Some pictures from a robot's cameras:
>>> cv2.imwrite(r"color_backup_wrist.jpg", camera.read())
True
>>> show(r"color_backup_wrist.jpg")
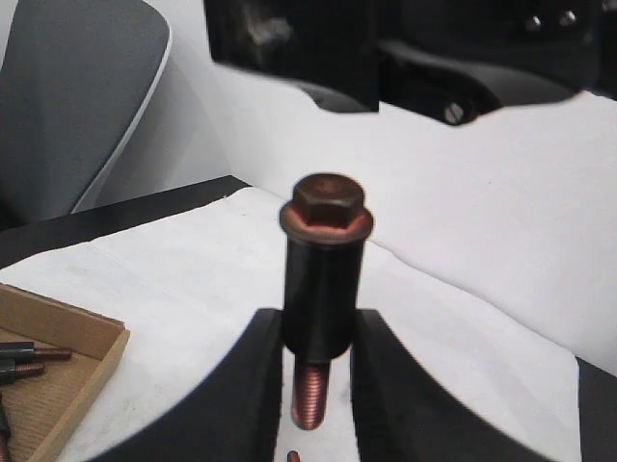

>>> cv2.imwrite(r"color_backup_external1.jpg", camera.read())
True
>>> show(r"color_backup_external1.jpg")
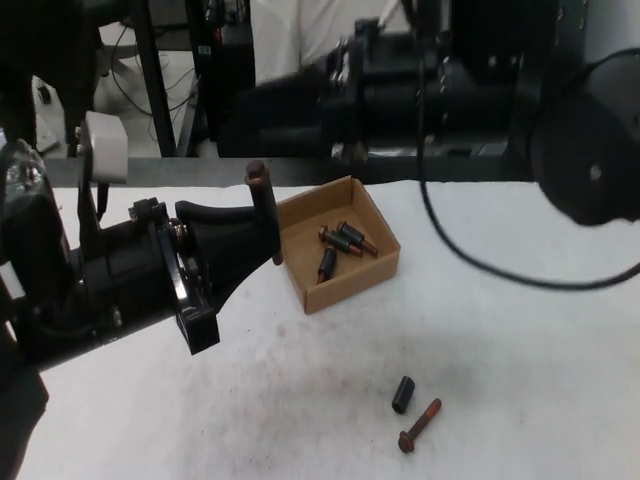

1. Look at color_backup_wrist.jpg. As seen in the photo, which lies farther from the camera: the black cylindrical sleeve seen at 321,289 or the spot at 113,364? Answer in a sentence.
It's the spot at 113,364.
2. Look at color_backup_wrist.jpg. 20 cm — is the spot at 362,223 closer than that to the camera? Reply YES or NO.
YES
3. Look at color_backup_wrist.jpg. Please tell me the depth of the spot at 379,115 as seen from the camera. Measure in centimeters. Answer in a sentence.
That's 73.3 cm.
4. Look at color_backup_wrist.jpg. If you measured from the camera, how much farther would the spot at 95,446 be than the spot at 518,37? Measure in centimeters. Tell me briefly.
23.7 cm, approximately.
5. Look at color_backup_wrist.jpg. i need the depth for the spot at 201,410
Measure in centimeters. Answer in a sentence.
It's about 7.3 cm away.
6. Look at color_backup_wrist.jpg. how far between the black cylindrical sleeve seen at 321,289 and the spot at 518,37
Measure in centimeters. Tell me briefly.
approx 7.3 cm
